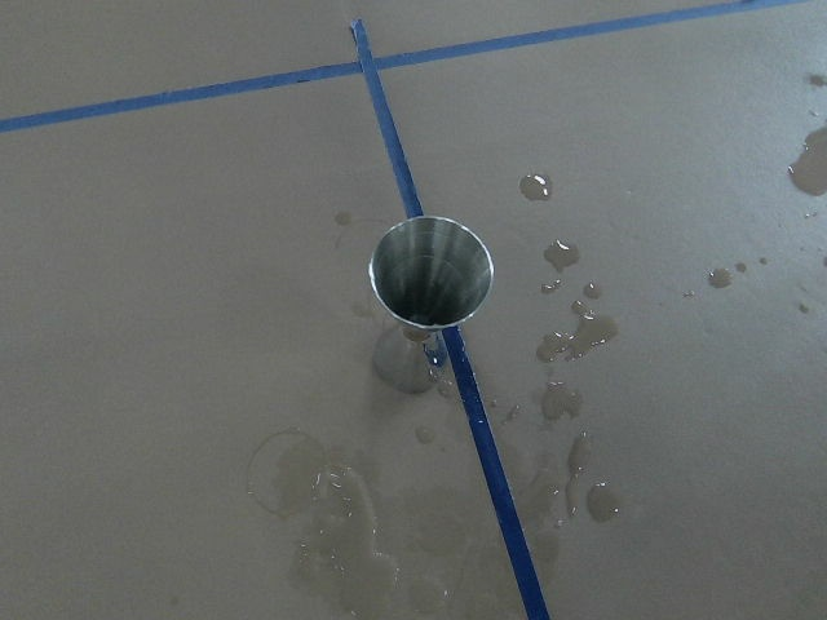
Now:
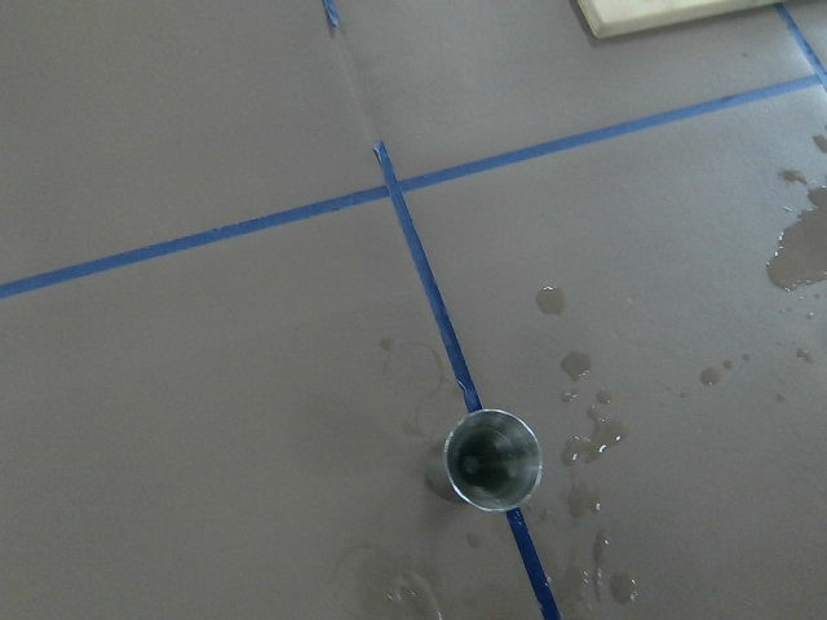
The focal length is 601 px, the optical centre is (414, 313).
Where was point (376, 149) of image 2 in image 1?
[353, 26]
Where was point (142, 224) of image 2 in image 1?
[91, 82]
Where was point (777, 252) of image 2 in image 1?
[800, 156]
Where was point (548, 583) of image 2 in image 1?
[510, 490]
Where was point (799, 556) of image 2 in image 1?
[825, 488]
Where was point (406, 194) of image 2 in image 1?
[381, 71]
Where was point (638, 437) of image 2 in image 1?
[631, 337]
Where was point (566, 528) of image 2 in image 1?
[537, 432]
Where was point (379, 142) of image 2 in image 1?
[356, 20]
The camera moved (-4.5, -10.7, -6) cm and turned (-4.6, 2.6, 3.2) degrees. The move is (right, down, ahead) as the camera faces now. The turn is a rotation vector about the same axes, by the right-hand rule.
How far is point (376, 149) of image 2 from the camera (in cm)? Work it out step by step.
Same point in image 1: (353, 26)
Lens distortion: small
Corrected for the turn = (353, 26) rotated by (4.6, -2.6, -3.2) degrees = (304, -33)
Parallax in y = -33 − 149 = -182 px
Pixels from centre = -33 − 313 = -346 px
Depth = (focal length × move down − pixels from centre × move ahead) ÷ parallax = (601 × (-10.7) − (-346) × (-6)) ÷ (-182) = (-6430.7 − 2076) ÷ (-182) = -8506.7 ÷ (-182) = 46.7 cm
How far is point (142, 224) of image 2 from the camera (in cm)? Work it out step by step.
Same point in image 1: (91, 82)
Lens distortion: small
Corrected for the turn = (91, 82) rotated by (4.6, -2.6, -3.2) degrees = (28, 38)
Parallax in y = 38 − 224 = -186 px
Pixels from centre = 38 − 313 = -275 px
Depth = (focal length × move down − pixels from centre × move ahead) ÷ parallax = (601 × (-10.7) − (-275) × (-6)) ÷ (-186) = (-6430.7 − 1650) ÷ (-186) = -8080.7 ÷ (-186) = 43.4 cm
